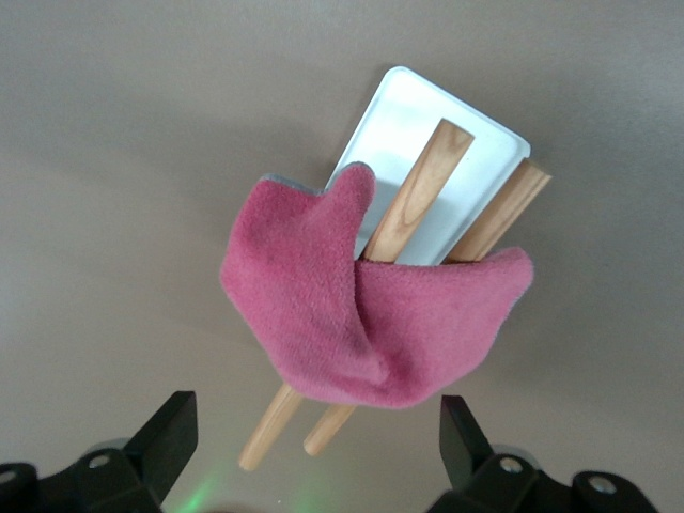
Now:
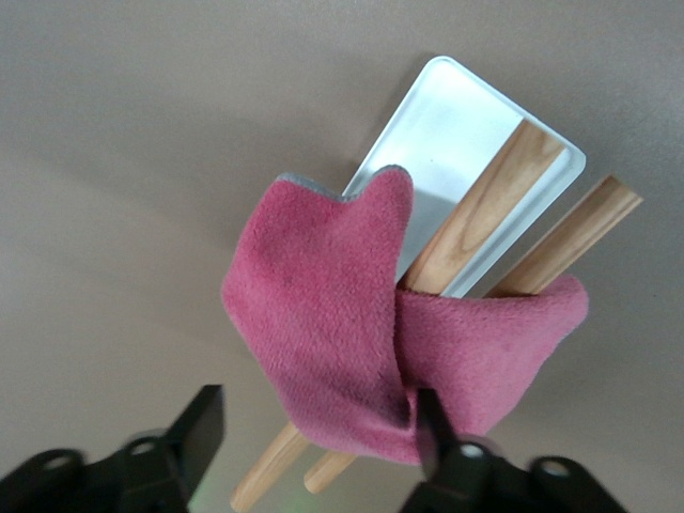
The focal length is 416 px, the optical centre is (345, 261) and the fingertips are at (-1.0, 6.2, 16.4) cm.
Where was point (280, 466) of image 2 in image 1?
[278, 422]
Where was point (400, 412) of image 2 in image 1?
[365, 358]
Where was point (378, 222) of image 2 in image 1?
[341, 208]
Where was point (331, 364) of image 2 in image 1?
[308, 323]
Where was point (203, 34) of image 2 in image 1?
[194, 59]
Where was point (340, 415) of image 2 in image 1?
[319, 365]
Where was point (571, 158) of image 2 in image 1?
[518, 147]
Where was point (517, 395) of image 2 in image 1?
[480, 353]
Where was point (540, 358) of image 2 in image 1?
[496, 320]
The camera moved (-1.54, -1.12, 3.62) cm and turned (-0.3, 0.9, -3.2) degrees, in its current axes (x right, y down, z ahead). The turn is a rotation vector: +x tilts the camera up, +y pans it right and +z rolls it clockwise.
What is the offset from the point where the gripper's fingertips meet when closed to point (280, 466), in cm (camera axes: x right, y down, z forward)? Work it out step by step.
Same point in image 1: (278, 422)
Lens distortion: small
With the camera's turn undone = (278, 422) rotated by (0.3, -0.9, 3.2) degrees = (263, 416)
Shift in y = 416 - 466 = -50 px
Pixels from centre = 416 - 261 = 155 px
Depth = (focal length × move down - pixels from centre × move ahead) / shift = (416 × (-1.12) - 155 × 3.62) / (-50) = (-465.92 - 561.1) / (-50) = -1027.02 / (-50) = 20.5 cm
Right of the camera = (x - centre x) × depth / focal length = (280 - 345) × 20.5 / 416 = -3.2 cm
Down from the camera = (y - centre y) × depth / focal length = (466 - 261) × 20.5 / 416 = 10.1 cm
Offset = (right, down, depth) - fingertips = (-3.2, 10.1, 20.5) - (-1.0, 6.2, 16.4) = (-2.2, 3.9, 4.1) cm
Between the fingers? no
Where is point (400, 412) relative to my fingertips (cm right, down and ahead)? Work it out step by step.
Same point in image 1: (365, 358)
Lens distortion: small
With the camera's turn undone = (365, 358) rotated by (0.3, -0.9, 3.2) degrees = (353, 356)
Shift in y = 356 - 412 = -56 px
Pixels from centre = 356 - 261 = 95 px
Depth = (focal length × move down - pixels from centre × move ahead) / shift = (416 × (-1.12) - 95 × 3.62) / (-56) = (-465.92 - 343.9) / (-56) = -809.82 / (-56) = 14.5 cm
Right of the camera = (x - centre x) × depth / focal length = (400 - 345) × 14.5 / 416 = 1.9 cm
Down from the camera = (y - centre y) × depth / focal length = (412 - 261) × 14.5 / 416 = 5.3 cm
Offset = (right, down, depth) - fingertips = (1.9, 5.3, 14.5) - (-1.0, 6.2, 16.4) = (2.9, -0.9, -1.9) cm
Between the fingers? maybe
